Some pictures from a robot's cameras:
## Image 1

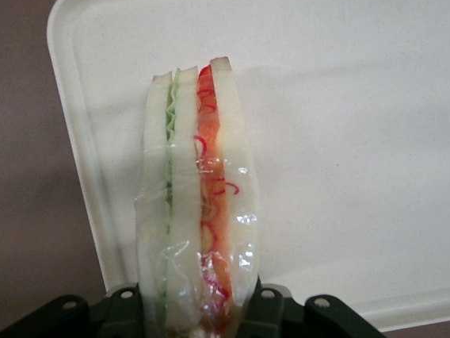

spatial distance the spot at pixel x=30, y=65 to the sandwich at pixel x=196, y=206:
165 mm
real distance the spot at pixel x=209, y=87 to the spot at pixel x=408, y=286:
217 mm
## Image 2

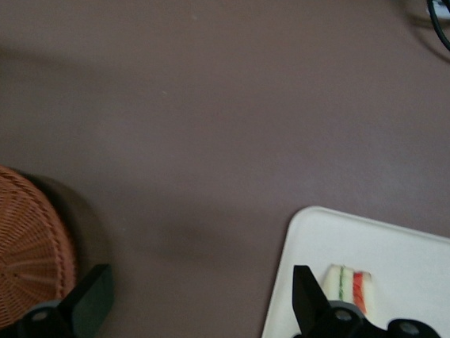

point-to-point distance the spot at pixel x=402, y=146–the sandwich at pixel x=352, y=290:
189 mm
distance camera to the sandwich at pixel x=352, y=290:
373 mm
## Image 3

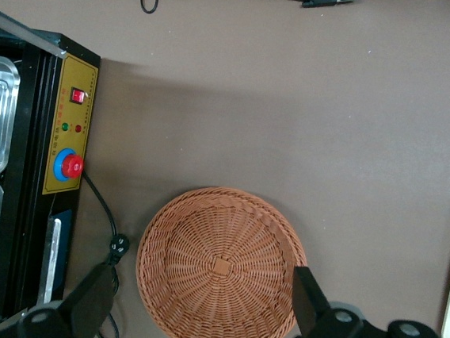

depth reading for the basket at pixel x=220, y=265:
545 mm
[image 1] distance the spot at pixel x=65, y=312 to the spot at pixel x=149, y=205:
46 mm
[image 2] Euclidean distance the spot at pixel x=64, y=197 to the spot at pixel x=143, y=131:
149 mm
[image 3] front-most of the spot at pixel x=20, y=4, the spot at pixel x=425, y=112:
the spot at pixel x=425, y=112
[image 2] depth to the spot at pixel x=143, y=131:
428 mm
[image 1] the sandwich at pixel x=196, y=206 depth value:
120 mm
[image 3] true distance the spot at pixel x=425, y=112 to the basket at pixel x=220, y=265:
432 mm
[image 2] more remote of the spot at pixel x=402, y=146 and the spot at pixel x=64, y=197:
the spot at pixel x=64, y=197
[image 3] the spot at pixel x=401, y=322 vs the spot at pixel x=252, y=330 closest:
the spot at pixel x=401, y=322
